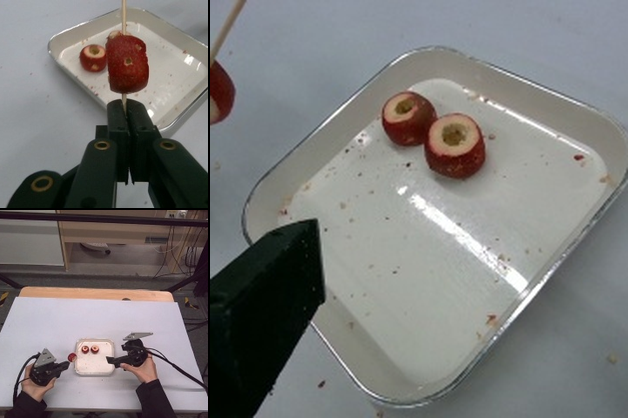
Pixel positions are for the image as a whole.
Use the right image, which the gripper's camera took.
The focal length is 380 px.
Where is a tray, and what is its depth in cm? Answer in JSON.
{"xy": [612, 149], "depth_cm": 16.5}
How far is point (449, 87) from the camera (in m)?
0.225
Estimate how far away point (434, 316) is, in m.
0.158
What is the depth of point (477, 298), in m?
0.157
